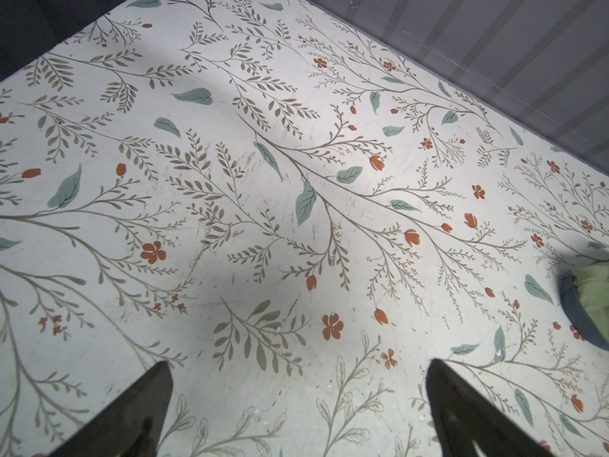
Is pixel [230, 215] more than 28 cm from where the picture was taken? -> nope
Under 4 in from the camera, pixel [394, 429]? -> nope
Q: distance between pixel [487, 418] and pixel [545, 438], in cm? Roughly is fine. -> I'd say 20 cm.
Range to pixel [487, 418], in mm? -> Depth: 66 mm.
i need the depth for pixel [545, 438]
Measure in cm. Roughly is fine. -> Close to 19 cm.
